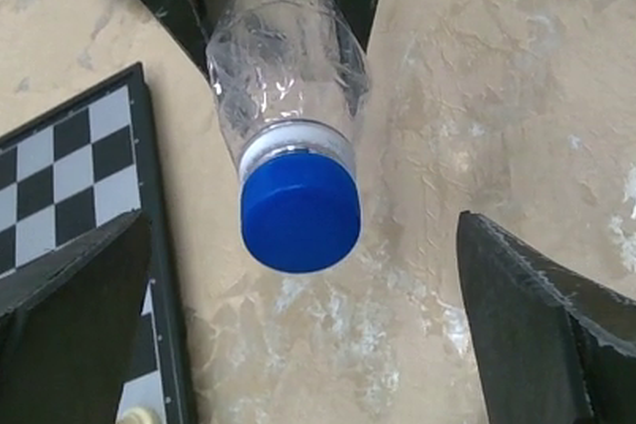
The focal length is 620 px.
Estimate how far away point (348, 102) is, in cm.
17.6
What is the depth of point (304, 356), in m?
0.343
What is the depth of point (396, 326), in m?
0.331
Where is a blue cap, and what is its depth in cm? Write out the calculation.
Pixel: (299, 196)
Edges: (300, 152), (300, 271)
Span in pixels = 271 - 152 = 119 px
True span: about 2.9 cm
Depth = focal length * true span / span in pixels = 620 * 2.9 / 119 = 15.1 cm
